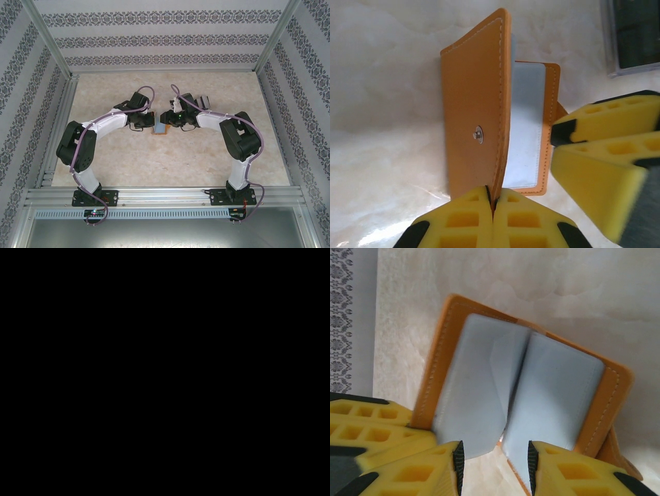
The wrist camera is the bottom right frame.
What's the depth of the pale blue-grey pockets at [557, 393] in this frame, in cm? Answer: around 10.2 cm
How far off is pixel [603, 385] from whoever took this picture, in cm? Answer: around 8.5 cm
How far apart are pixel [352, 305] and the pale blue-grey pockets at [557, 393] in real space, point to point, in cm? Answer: around 61.7 cm
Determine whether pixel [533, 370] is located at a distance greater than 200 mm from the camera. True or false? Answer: false
